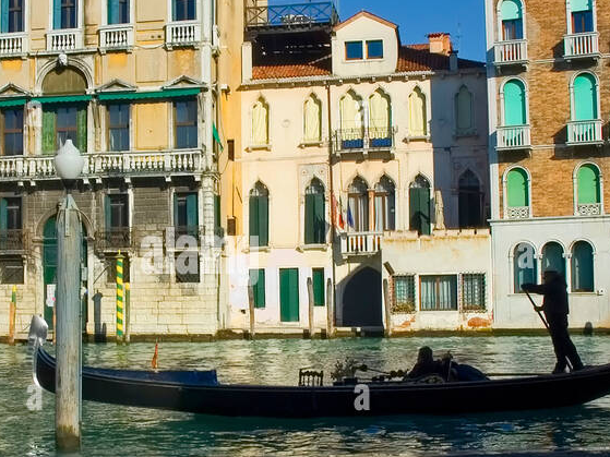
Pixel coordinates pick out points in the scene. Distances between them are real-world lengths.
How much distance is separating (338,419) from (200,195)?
2173 centimetres

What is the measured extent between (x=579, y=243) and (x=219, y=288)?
1106 cm

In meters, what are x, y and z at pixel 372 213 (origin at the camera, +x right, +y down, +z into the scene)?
(2.20, -0.48, 36.76)

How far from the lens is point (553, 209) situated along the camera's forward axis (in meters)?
34.5

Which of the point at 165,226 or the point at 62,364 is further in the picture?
the point at 165,226

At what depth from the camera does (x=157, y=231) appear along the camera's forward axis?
34.0 metres

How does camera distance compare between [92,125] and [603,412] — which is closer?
[603,412]

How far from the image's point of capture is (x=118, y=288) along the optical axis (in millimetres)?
33988

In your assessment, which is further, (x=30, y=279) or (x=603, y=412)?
(x=30, y=279)

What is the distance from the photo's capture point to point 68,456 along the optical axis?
8865mm

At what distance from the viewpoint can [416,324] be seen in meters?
33.9

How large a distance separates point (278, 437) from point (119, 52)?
83.3 feet

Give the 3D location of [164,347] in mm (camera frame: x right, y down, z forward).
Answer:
(-3951, 3333, 30491)

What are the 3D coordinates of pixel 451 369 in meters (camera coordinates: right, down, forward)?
(1.71, 1.66, 13.07)

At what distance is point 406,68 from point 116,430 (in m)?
26.3

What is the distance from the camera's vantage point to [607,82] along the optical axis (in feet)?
114

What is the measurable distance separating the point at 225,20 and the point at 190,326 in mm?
10326

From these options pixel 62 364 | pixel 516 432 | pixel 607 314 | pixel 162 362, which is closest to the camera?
pixel 62 364

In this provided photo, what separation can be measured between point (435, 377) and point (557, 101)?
23.5 meters

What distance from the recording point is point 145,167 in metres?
33.9

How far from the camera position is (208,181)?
33814 mm

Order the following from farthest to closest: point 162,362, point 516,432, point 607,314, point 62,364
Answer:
point 607,314 → point 162,362 → point 516,432 → point 62,364

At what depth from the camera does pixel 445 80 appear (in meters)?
36.5
